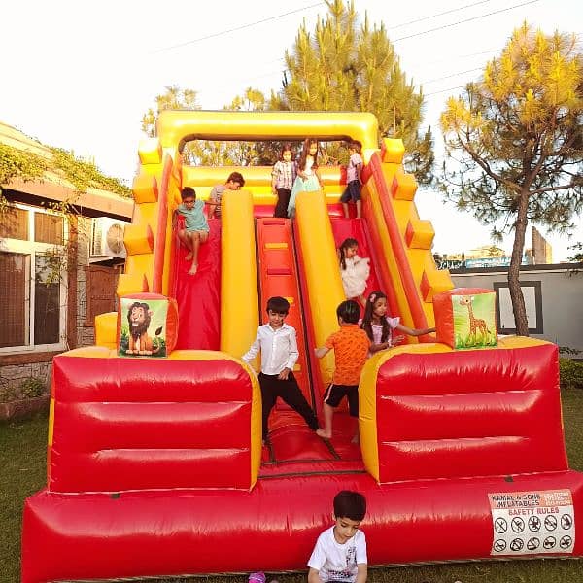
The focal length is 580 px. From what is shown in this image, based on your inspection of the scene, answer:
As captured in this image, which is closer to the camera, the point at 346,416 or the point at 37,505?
the point at 37,505

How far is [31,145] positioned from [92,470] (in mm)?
7161

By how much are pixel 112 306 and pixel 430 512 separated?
7.10 m

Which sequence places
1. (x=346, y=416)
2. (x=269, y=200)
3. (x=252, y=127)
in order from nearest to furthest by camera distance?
1. (x=346, y=416)
2. (x=252, y=127)
3. (x=269, y=200)

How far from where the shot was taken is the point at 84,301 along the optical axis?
8.45 metres

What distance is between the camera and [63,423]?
2.93m

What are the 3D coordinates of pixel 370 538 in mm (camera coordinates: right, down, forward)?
(394, 1230, 2877)

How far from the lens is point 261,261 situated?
19.4 ft

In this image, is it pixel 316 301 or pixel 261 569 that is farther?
pixel 316 301

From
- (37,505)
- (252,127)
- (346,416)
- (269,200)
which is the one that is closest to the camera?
(37,505)

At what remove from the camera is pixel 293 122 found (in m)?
6.86

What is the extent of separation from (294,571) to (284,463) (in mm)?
627

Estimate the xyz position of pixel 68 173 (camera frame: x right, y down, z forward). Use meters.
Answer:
(-3.15, -1.67, 8.17)

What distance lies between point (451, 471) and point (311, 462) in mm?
804

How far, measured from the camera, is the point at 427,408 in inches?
121

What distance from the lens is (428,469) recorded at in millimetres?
3076

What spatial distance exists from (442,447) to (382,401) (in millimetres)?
401

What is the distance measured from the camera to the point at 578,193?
40.9 feet

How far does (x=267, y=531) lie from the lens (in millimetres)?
2850

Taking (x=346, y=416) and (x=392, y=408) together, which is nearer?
(x=392, y=408)

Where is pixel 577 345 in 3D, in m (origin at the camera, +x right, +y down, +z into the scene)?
(6.87, 1.30, 13.89)

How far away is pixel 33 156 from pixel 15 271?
4.84 feet

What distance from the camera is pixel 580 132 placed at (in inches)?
443
